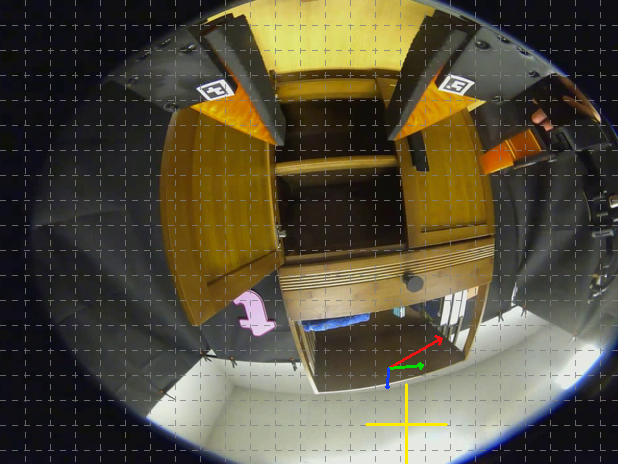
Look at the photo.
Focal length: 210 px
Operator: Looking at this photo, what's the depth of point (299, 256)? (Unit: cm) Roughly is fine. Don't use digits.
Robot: forty-two centimetres
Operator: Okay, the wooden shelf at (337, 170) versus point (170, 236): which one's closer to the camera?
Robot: point (170, 236)
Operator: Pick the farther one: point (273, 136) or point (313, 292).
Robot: point (313, 292)
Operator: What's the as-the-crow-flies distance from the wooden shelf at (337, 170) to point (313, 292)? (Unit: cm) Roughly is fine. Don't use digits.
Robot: thirty-two centimetres
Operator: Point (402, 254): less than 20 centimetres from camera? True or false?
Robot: false
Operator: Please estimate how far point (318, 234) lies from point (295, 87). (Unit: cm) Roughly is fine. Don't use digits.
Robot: fifty-eight centimetres
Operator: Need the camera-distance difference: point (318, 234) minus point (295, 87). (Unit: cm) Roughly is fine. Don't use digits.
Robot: thirty-five centimetres
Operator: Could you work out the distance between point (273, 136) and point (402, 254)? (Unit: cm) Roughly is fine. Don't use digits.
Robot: thirty-six centimetres
